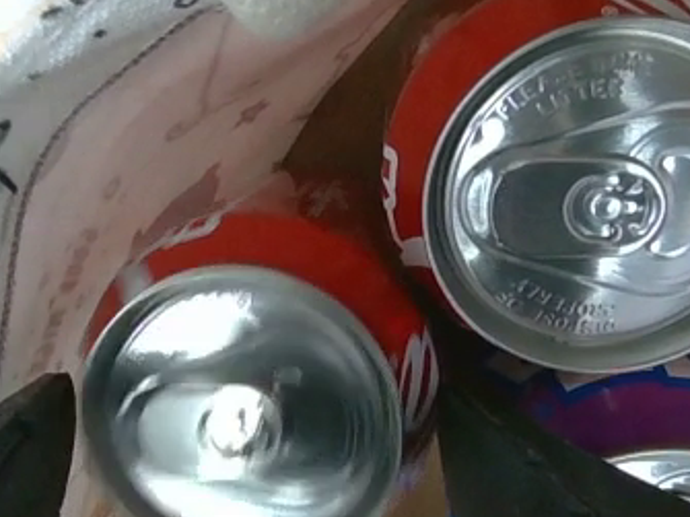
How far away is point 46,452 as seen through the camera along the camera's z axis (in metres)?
0.12

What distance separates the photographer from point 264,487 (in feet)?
0.41

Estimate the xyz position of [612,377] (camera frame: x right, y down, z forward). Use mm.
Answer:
(44, 20, 138)

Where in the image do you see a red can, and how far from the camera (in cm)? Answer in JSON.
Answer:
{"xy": [239, 431], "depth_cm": 12.2}

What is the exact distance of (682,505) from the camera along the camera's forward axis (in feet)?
0.30

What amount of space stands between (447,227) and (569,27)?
0.03 meters

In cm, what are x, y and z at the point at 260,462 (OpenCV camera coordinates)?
(-1.3, 3.1, 12.3)

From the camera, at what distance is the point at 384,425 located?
0.400 feet

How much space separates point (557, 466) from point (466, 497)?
31 mm

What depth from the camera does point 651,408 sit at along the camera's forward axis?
5.34 inches

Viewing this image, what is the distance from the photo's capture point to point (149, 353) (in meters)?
0.12

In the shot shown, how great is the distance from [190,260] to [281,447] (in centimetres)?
3.2

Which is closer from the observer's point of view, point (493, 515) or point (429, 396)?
point (493, 515)

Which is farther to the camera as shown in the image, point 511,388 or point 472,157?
point 511,388

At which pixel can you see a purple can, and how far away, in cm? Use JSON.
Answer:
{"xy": [662, 417], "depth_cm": 13.5}

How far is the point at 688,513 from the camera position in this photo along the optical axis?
8.7cm

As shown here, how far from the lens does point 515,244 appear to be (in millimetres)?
123
